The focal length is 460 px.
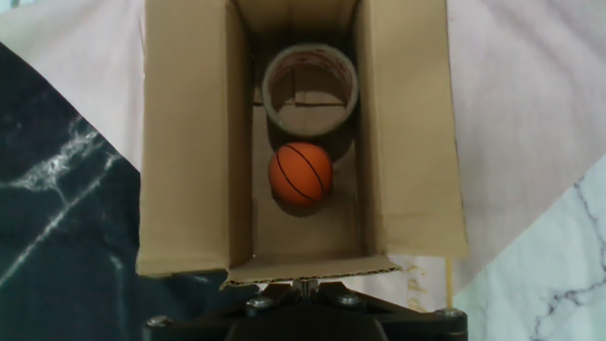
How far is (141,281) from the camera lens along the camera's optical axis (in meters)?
0.449

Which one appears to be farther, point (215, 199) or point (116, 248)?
point (116, 248)

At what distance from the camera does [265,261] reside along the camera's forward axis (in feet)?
1.431

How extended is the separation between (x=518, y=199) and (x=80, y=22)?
48.0 cm

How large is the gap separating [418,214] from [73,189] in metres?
0.343

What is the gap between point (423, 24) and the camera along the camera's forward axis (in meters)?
0.308

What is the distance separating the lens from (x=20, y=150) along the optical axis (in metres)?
0.466

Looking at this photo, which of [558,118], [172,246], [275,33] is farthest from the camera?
[558,118]

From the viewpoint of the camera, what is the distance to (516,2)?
19.00 inches

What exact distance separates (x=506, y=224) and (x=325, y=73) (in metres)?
0.236

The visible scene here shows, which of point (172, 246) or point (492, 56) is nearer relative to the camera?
point (172, 246)

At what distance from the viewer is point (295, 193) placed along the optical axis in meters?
0.407

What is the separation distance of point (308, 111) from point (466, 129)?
0.537ft

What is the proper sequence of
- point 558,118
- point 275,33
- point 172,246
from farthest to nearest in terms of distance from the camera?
1. point 558,118
2. point 275,33
3. point 172,246

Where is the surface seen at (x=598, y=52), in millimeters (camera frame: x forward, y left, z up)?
(476, -311, 125)

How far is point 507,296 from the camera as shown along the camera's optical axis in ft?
1.462

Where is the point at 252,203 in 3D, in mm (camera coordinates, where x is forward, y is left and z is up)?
(451, 50, -32)

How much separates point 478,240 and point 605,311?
13.8 centimetres

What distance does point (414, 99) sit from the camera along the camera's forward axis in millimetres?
306

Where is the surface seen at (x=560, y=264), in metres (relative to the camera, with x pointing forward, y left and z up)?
(0.449, -0.253, -0.092)

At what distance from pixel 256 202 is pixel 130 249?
0.129 metres

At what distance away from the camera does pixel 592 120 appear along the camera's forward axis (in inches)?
18.37

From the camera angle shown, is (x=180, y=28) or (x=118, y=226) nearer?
(x=180, y=28)
